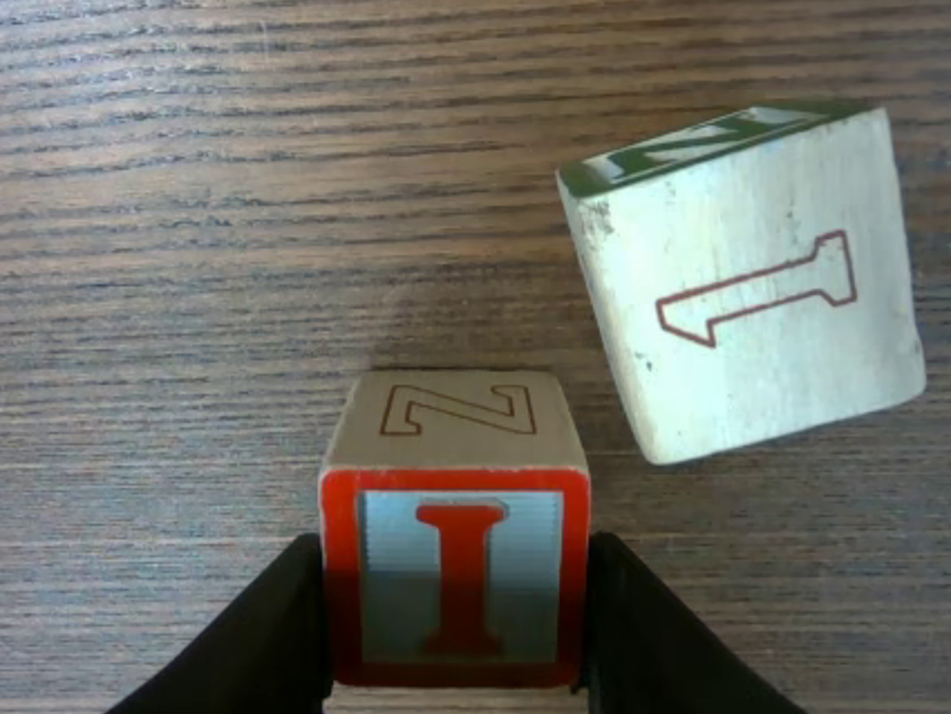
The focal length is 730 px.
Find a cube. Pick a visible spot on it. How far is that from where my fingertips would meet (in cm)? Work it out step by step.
Where the fingertips would meet: pixel (456, 572), depth ≈ 9.5 cm
Cube: pixel (737, 215), depth ≈ 6.8 cm
Ahead = object depth − fingertip depth = 6.8 − 9.5 = -2.7 cm
Right of the fingertips ≈ 2.7 cm
Down from the fingertips ≈ -4.3 cm
Distance = √(ahead² + right² + down²) = √((-2.7)² + 2.7² + (-4.3)²) = 5.8 cm
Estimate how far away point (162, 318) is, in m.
0.108
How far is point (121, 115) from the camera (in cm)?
10.0
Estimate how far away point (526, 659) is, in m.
0.085
